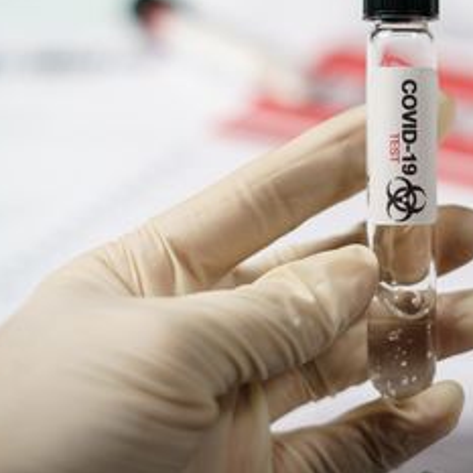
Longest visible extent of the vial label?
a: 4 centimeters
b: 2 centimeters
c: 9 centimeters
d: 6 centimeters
a
